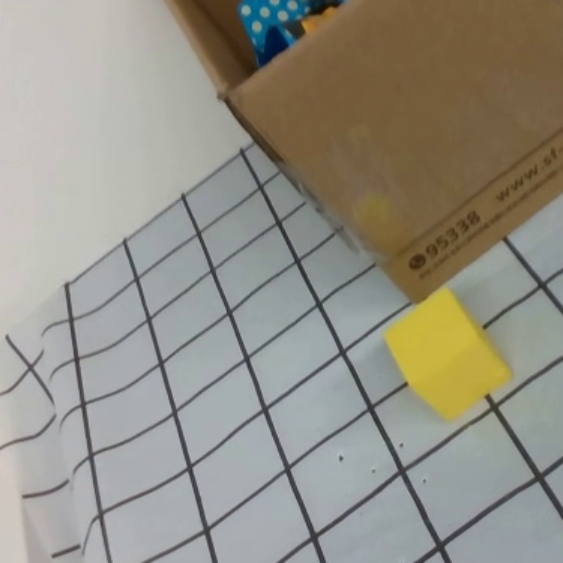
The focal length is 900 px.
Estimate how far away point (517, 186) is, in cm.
41.8
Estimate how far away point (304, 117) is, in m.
0.34
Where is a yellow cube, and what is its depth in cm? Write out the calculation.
Position in the image: (443, 352)
Endpoints: (412, 310), (476, 399)
Span in pixels = sqrt((476 - 412)^2 + (399 - 310)^2) = 110 px
Real span ≈ 4.7 cm
Depth = focal length * real span / span in pixels = 900 * 4.7 / 110 = 38.5 cm
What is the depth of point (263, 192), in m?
0.56
